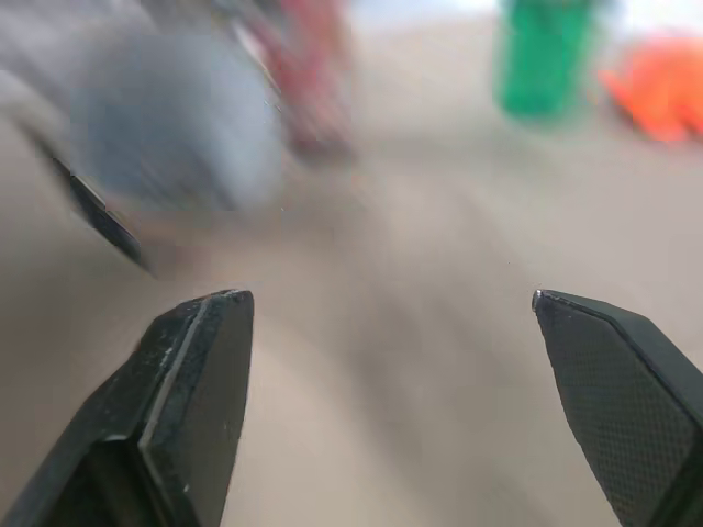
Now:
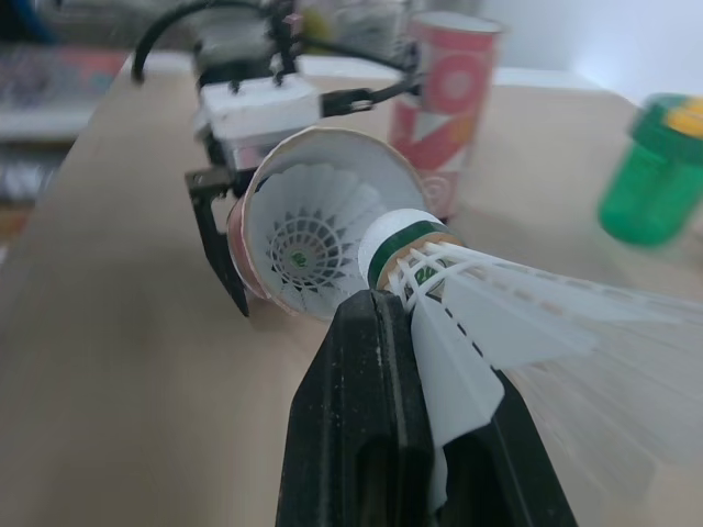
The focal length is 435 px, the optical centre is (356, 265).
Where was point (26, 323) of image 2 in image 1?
out of view
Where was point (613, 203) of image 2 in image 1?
[503, 81]
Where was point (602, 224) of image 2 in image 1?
[500, 106]
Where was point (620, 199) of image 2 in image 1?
[508, 74]
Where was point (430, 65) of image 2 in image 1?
out of view
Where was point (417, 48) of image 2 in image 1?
out of view
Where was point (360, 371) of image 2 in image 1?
on the gripper
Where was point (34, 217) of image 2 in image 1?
out of view
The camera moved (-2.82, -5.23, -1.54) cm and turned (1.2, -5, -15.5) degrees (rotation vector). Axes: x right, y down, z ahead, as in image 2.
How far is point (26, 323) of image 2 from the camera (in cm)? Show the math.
Same point in image 1: out of view, so can't triangulate
Depth ≈ 25.5 cm
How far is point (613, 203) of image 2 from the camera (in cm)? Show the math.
Same point in image 1: (503, 81)
Lens distortion: small
Corrected for the turn = (503, 81) rotated by (-1.2, 5, 15.5) degrees = (590, 137)
Disparity in y = 137 - 203 = -66 px
Pixels from centre = 137 - 265 = -128 px
Depth = (focal length * move down - pixels from centre * move ahead) / disparity = (435 * (-5.23) - (-128) * (-1.54)) / (-66) = (-2275.05 - 197.12) / (-66) = -2472.17 / (-66) = 37.5 cm
